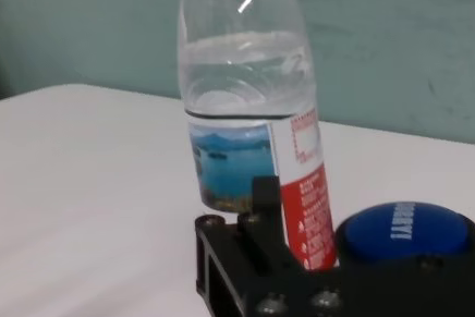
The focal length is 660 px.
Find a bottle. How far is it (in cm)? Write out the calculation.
Position in the image: (247, 84)
Endpoints: (180, 84), (313, 68)
Size in the image = √((313 − 180)² + (84 − 68)²) = 134 px
Actual size ≈ 6.1 cm
Depth = focal length × actual size / size in the image = 660 × 6.1 / 134 = 30.0 cm
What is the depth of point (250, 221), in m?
0.15
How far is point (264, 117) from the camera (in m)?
0.29
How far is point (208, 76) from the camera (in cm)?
28.9
